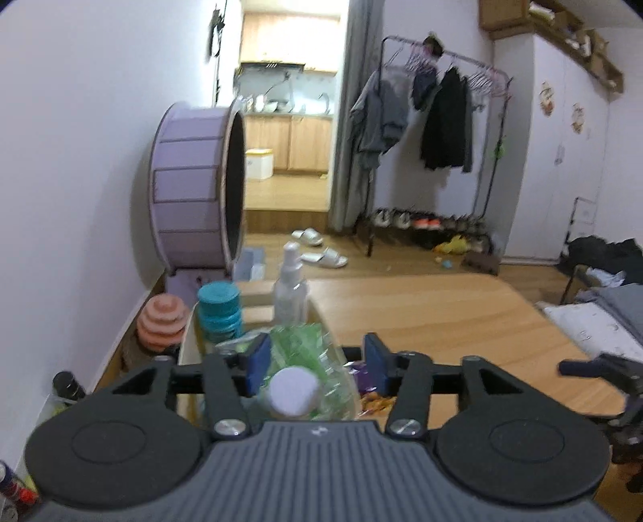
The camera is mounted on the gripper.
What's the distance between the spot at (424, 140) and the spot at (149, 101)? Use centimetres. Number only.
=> 176.5
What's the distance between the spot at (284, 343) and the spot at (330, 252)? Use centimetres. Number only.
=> 150.3
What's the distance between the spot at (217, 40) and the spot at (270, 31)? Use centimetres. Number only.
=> 166.2
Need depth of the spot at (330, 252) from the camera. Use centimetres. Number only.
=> 175.1
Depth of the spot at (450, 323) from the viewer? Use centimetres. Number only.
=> 43.1
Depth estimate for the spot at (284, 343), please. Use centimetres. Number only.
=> 26.2
